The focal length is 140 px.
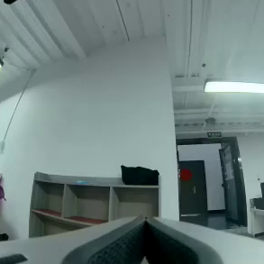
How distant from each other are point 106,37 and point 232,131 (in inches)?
134.87

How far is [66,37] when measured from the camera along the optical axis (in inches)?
51.27

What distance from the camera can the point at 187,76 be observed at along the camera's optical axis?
1948 mm

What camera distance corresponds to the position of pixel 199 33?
1.340 metres

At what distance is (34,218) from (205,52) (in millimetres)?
2481

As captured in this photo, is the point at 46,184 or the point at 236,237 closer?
the point at 236,237

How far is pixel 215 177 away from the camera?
339.8cm

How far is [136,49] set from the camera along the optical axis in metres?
1.403

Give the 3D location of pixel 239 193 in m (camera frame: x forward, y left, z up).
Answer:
(2.648, -2.767, -1.564)

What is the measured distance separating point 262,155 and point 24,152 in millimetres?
4975

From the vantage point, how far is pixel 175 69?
6.114ft

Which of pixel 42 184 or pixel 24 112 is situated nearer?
pixel 42 184

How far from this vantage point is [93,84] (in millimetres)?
1289

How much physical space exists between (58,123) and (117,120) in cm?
58.0

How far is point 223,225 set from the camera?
8.336 feet

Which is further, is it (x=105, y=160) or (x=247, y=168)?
(x=247, y=168)

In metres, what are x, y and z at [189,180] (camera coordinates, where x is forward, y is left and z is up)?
(3.539, -1.668, -1.399)
